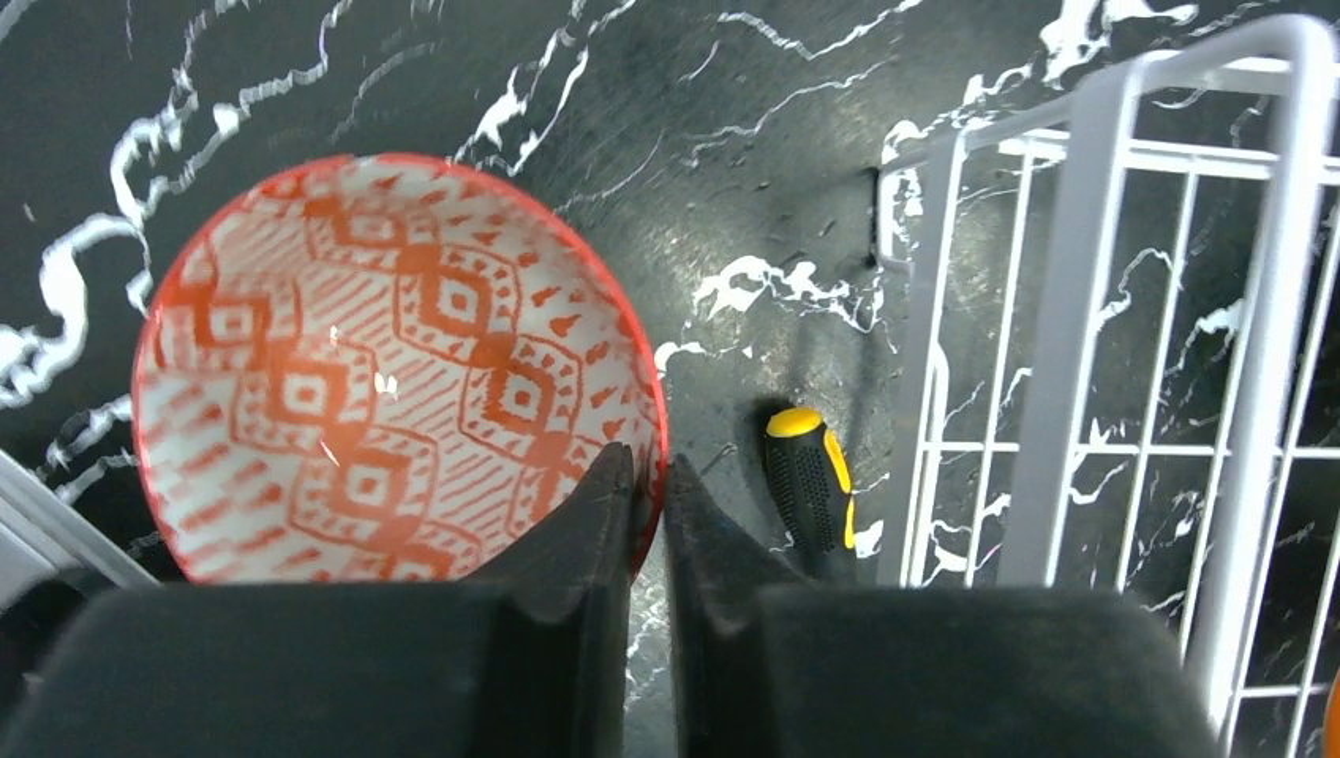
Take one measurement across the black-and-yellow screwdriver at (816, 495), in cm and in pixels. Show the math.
Real span ~ 2.4 cm
Endpoints: (777, 507), (850, 486)
Span in pixels = sqrt((850 - 777)**2 + (507 - 486)**2) = 76 px
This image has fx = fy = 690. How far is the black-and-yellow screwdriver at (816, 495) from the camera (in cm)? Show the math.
Depth = focal length * real span / span in pixels = 690 * 2.4 / 76 = 21.8 cm
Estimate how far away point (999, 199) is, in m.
0.234
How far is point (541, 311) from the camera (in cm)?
17.0
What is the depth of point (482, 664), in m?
0.034
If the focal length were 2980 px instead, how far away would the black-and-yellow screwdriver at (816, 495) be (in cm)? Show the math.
Depth = focal length * real span / span in pixels = 2980 * 2.4 / 76 = 94.1 cm
